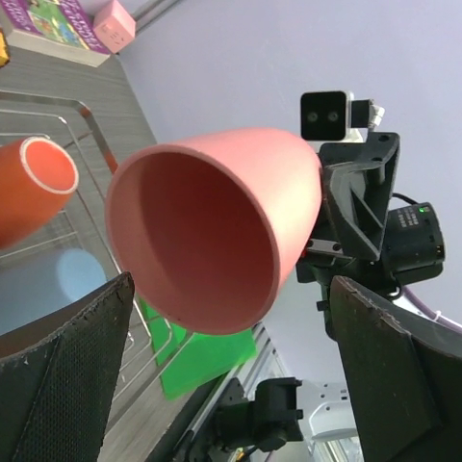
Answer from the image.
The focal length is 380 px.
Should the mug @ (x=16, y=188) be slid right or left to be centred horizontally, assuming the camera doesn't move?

right

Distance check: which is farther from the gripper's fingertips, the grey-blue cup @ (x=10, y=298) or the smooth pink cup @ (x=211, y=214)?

grey-blue cup

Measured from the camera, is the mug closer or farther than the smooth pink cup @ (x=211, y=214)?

farther

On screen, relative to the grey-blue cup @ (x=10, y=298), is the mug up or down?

up

